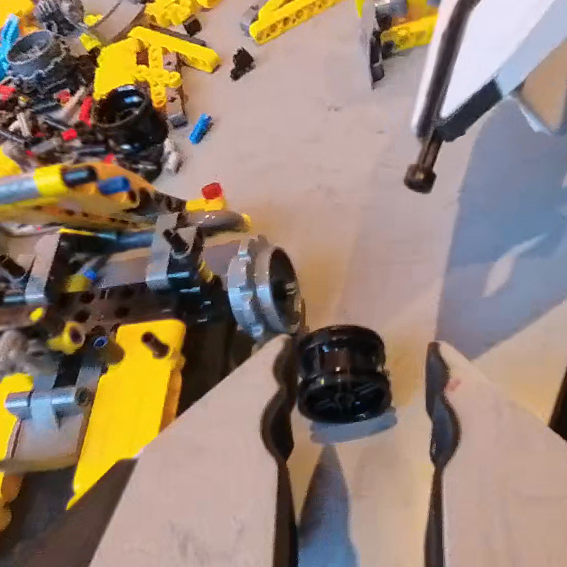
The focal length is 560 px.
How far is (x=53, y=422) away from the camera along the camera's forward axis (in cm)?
17.5

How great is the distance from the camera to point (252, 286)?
0.191 meters

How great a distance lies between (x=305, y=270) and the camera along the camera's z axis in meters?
0.235

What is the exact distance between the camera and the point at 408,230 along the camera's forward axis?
0.230m

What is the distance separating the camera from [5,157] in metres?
0.343

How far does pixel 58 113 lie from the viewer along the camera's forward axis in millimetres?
359

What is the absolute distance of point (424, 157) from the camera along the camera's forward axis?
14.3cm

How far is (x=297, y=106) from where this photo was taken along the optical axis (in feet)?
0.986

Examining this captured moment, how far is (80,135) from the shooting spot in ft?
1.087
